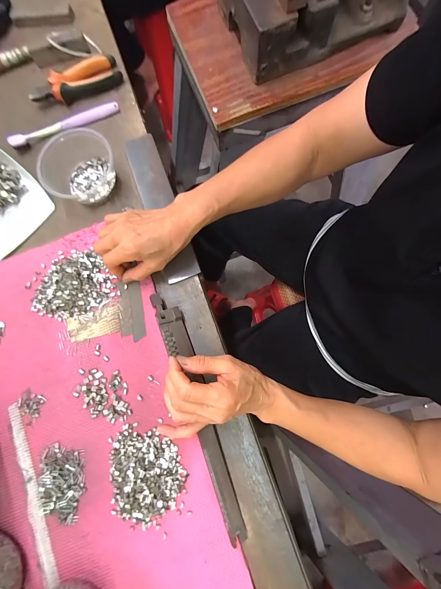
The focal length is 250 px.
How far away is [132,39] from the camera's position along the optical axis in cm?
94.3

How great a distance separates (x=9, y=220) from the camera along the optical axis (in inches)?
15.41

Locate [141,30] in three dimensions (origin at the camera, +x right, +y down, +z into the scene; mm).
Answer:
(-282, -934, 920)

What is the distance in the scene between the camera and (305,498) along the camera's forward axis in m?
0.766

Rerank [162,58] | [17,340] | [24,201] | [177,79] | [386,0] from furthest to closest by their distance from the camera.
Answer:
[162,58] > [177,79] > [386,0] > [24,201] > [17,340]

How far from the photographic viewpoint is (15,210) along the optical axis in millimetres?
395

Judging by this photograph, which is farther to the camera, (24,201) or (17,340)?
(24,201)

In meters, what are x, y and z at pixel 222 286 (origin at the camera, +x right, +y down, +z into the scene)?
(0.009, -0.028, 1.081)

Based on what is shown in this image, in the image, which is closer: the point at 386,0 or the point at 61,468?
the point at 61,468

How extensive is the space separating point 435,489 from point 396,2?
72.8 cm

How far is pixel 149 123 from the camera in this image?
1176 mm

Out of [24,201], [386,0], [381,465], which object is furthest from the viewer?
[386,0]

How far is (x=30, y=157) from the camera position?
42.3 centimetres

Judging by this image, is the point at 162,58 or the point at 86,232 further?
the point at 162,58

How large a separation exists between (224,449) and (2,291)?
388 mm

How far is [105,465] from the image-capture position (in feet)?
0.999

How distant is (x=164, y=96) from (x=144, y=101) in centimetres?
10.8

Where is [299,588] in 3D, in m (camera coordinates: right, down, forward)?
(0.092, 0.344, 0.276)

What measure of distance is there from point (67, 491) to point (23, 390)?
142 millimetres

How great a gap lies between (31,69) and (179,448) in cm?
67.6

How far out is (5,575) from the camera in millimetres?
258

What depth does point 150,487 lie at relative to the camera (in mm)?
287

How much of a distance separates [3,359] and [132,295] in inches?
7.88
